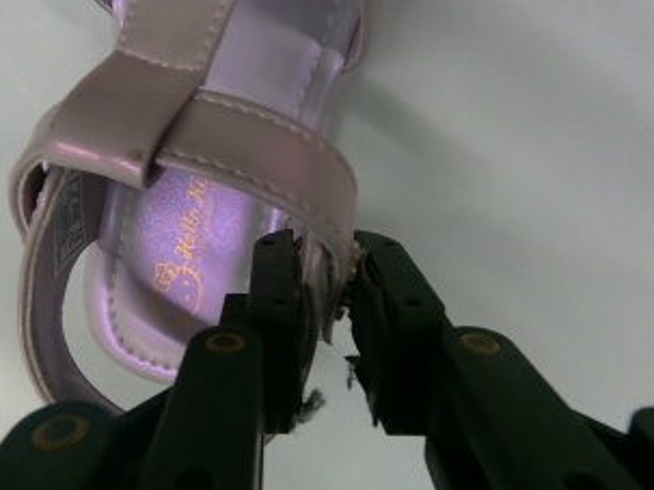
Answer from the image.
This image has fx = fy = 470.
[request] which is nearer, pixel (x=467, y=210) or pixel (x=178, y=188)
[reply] Pixel (x=178, y=188)
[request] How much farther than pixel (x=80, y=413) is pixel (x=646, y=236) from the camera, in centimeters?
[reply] 8.7 cm
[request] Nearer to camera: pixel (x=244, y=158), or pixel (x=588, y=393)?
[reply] Pixel (x=244, y=158)
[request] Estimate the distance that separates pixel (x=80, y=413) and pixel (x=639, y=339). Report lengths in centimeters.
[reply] 16.0 cm
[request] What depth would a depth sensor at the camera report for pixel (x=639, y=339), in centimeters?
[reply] 15.4 cm
